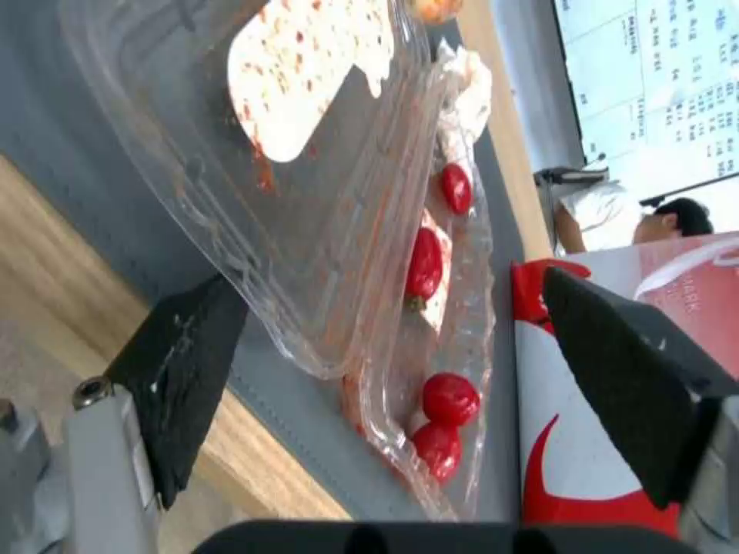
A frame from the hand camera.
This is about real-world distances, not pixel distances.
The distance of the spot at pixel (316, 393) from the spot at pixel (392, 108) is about 14.3 centimetres.
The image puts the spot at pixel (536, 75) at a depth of 279.4 centimetres.
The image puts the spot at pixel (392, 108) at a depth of 23.0 centimetres.
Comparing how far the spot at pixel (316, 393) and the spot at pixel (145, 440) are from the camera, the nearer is the spot at pixel (145, 440).
